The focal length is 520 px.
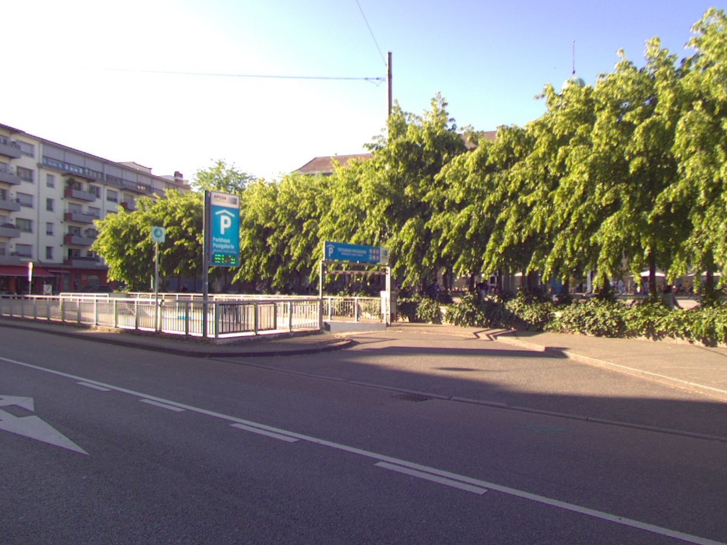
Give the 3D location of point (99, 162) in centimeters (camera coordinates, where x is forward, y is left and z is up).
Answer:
(6774, 3502, 1423)

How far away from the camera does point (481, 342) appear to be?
14.7 meters

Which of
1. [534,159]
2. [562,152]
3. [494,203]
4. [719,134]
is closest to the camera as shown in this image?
[719,134]

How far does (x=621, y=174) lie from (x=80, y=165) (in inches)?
2650

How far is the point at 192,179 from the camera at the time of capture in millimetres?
52800

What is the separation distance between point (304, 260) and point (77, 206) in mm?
51015

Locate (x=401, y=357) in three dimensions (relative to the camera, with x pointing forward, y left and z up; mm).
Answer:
(11762, -840, -1838)

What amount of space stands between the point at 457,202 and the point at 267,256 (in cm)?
1376

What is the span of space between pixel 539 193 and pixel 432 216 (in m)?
4.50

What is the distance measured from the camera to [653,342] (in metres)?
13.5

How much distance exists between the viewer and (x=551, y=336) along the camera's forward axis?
15229mm

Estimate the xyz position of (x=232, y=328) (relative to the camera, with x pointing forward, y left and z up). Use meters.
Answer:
(13.61, 3.46, -1.44)

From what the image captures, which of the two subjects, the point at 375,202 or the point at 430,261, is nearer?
the point at 430,261

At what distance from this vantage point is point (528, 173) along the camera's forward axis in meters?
15.6

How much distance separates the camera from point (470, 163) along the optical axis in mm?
17355

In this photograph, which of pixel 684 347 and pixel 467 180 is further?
pixel 467 180

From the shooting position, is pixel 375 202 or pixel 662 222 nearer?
pixel 662 222

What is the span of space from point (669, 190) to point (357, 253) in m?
9.14

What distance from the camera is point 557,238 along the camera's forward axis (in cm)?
1505

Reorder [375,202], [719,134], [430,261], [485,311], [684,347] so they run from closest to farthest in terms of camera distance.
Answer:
[719,134], [684,347], [485,311], [430,261], [375,202]

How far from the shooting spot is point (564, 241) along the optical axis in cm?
1477

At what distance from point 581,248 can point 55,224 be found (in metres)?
63.8

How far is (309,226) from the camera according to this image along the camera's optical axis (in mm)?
25975
